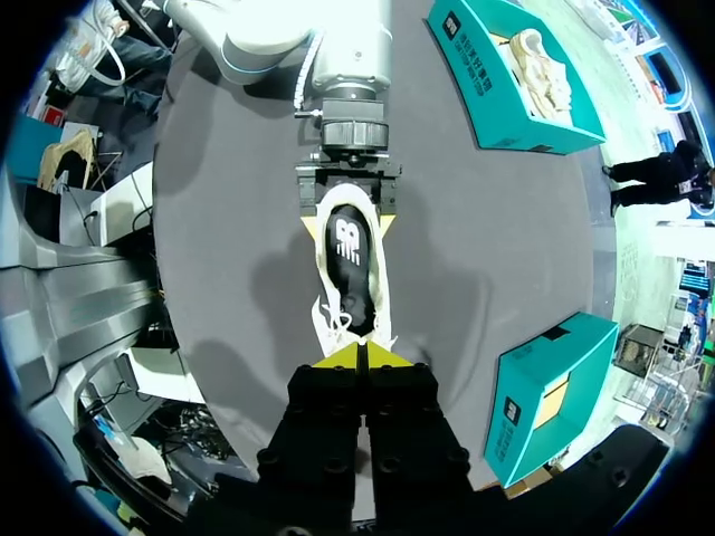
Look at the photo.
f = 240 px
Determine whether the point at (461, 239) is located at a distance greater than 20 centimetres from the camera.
Yes.
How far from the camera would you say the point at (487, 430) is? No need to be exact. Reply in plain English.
The range from the camera to the point at (487, 430) is 40 centimetres.
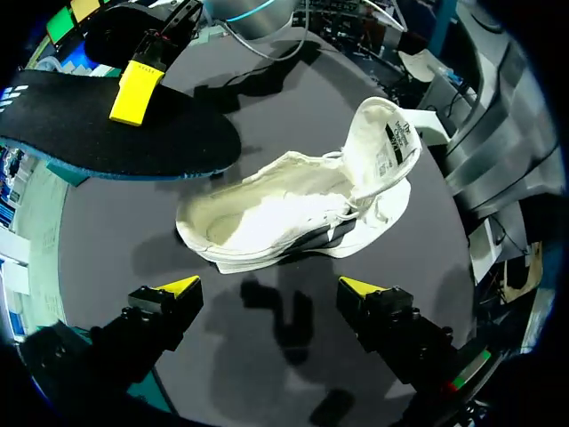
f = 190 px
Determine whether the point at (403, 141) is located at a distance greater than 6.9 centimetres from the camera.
Yes.
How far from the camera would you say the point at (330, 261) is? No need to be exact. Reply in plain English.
The range from the camera to the point at (330, 261) is 24 centimetres.
